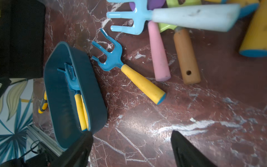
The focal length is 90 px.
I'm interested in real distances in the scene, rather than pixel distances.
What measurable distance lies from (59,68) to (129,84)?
0.851ft

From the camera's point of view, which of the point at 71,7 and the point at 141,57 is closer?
the point at 141,57

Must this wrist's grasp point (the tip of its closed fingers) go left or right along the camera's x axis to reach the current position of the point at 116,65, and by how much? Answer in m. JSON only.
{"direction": "left", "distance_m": 0.033}

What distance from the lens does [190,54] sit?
0.141 meters

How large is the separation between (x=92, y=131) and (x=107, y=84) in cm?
10.7

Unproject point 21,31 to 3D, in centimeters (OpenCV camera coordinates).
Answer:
(-44.8, -19.2, 38.3)

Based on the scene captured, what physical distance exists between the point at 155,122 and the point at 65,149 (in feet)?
0.779

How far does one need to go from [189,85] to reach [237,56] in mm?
70

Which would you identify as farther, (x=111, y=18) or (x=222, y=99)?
(x=111, y=18)

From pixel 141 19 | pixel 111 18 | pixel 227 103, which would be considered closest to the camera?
pixel 227 103

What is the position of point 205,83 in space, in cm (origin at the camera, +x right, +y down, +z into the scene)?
(11.8, 0.2, 15.0)

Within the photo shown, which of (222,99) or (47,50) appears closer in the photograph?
(222,99)

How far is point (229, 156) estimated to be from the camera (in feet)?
0.445

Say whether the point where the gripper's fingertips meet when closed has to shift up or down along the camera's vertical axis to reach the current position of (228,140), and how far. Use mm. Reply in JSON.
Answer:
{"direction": "down", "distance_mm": 29}

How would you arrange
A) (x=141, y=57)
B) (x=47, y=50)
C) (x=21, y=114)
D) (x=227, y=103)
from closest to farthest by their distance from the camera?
1. (x=227, y=103)
2. (x=141, y=57)
3. (x=47, y=50)
4. (x=21, y=114)

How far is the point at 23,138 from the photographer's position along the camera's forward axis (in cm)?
56.2

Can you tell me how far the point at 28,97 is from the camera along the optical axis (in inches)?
22.39

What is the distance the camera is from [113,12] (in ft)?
0.689

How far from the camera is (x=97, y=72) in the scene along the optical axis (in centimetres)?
27.3

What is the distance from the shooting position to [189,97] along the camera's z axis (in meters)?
0.160

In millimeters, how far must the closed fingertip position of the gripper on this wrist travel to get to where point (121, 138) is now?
157

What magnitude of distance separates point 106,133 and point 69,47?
0.733 feet

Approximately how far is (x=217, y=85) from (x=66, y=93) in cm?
39.6

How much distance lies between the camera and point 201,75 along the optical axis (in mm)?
152

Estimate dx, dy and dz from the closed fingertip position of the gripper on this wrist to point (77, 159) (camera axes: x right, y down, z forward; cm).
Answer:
(-4.2, 0.6, -2.2)

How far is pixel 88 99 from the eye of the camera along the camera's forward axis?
0.206 m

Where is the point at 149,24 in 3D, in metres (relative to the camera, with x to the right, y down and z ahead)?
(0.034, -0.098, 0.171)
